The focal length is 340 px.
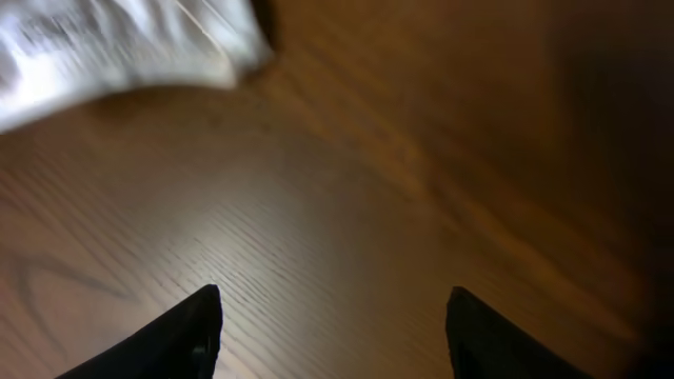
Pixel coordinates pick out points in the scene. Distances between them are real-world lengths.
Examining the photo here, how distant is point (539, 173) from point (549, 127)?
0.031 metres

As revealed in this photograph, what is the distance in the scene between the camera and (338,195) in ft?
0.785

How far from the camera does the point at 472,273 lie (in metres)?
0.230

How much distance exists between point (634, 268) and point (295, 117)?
246 millimetres

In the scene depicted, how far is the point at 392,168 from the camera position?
23.6 cm

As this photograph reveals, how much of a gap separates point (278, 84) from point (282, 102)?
0.013 metres

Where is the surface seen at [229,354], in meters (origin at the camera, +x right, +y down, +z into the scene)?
(-0.076, 0.121, 0.247)

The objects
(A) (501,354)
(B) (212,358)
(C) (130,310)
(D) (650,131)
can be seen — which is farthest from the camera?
(C) (130,310)

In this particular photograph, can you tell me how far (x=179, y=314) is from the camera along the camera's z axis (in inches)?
2.92

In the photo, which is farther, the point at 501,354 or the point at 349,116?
the point at 349,116

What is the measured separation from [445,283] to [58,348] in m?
0.296

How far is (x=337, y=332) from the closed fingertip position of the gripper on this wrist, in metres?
0.159

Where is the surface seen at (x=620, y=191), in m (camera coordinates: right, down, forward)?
(0.187, 0.002, 0.221)

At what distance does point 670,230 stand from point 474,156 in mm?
131

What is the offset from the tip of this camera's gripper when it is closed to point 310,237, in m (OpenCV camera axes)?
(-0.017, 0.000, 0.147)

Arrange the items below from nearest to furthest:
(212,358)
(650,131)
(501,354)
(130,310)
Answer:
(501,354) < (212,358) < (650,131) < (130,310)

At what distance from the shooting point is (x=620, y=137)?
221 mm

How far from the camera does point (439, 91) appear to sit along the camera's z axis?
232mm

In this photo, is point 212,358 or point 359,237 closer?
point 212,358

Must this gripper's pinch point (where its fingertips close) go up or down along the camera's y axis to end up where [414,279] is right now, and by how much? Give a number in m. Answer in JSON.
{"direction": "down", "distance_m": 0.028}

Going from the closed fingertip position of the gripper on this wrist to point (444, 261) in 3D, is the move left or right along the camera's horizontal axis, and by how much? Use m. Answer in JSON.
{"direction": "right", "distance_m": 0.076}

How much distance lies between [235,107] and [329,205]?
98 millimetres

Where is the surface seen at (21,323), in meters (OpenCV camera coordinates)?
(-0.243, 0.106, 0.264)

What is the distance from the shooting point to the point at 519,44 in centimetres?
22.7

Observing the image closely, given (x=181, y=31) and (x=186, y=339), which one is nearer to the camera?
(x=186, y=339)

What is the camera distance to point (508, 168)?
0.748 feet

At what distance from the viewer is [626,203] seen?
0.221 metres
